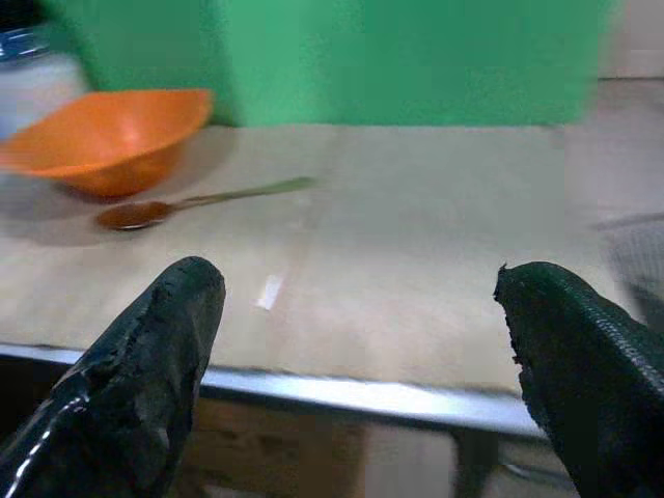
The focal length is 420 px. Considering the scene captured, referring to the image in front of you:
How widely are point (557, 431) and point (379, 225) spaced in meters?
0.27

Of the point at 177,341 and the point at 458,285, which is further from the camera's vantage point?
the point at 458,285

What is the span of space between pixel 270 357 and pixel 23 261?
246mm

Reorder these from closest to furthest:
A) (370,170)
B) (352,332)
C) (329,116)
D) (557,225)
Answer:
(352,332) < (557,225) < (370,170) < (329,116)

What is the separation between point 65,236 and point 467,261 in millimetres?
341

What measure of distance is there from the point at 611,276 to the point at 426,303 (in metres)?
0.13

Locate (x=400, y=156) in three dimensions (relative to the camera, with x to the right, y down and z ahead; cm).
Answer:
(7.0, -8.9, 42.7)

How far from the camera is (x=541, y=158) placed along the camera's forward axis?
40.2cm

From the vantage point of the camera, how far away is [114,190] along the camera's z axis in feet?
1.27

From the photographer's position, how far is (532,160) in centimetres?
40.0

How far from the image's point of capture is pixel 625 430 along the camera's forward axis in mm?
61

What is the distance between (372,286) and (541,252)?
12.5 cm

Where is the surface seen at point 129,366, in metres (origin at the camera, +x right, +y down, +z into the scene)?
(-0.029, 0.018, 0.062)

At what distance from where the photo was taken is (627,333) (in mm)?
65

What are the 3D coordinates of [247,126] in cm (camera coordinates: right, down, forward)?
(-10.2, -14.4, 51.6)

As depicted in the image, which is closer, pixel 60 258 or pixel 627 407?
pixel 627 407

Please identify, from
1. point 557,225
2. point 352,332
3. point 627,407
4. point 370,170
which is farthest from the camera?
point 370,170

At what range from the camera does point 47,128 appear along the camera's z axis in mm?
445

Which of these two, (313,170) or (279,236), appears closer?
(279,236)

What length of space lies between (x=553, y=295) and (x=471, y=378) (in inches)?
6.67

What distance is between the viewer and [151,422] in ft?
0.21

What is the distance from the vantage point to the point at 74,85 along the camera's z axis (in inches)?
19.16

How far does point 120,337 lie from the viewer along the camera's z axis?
65 millimetres
